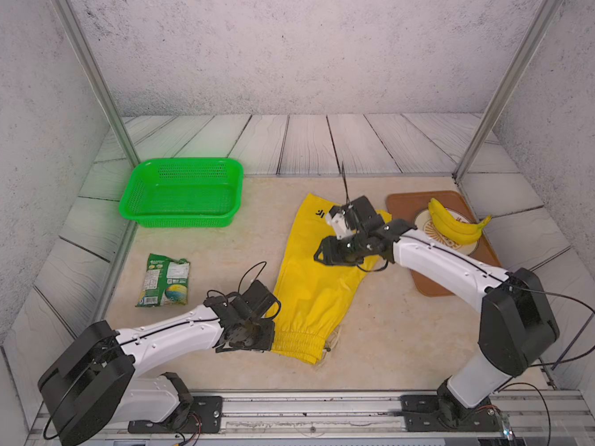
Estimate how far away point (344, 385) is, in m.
0.787
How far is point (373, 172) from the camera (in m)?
1.267
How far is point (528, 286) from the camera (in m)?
0.465
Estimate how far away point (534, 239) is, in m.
0.906
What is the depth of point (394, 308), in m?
0.907
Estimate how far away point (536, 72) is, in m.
0.896
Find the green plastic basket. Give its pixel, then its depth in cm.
(157, 192), 118.0 cm
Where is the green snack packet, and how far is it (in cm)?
(166, 280), 93.6 cm
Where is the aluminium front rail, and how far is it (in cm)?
(291, 423), 73.5 cm
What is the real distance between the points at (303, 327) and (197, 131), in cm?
70.8
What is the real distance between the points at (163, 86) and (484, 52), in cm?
92.1
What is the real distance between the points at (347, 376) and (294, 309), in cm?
20.0
